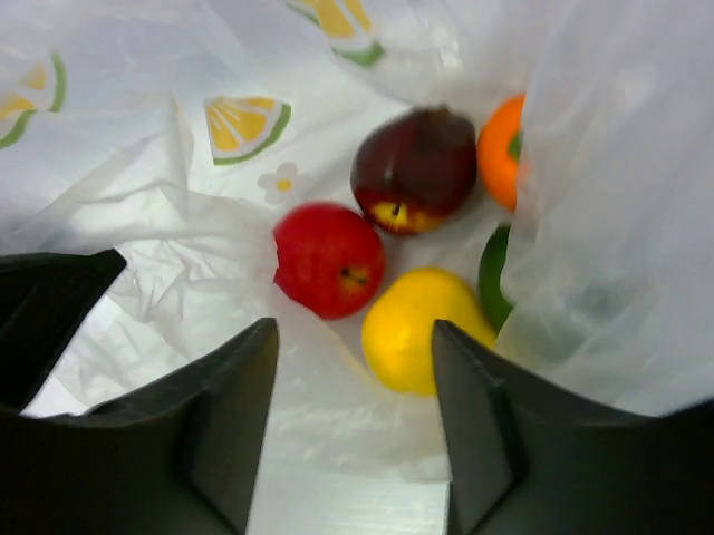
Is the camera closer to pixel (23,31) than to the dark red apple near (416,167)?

No.

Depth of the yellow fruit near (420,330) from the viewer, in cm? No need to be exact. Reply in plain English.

The yellow fruit near (420,330) sits 23 centimeters from the camera.

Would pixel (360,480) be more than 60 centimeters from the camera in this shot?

No.

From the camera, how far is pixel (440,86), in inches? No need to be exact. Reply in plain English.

Along the camera's viewing axis, pixel (440,86) is 12 inches out.

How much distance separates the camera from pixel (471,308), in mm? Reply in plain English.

The range from the camera to pixel (471,308) is 240 millimeters.

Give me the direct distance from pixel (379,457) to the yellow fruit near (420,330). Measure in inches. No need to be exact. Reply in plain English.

A straight line from pixel (379,457) to the yellow fruit near (420,330) would be 4 inches long.

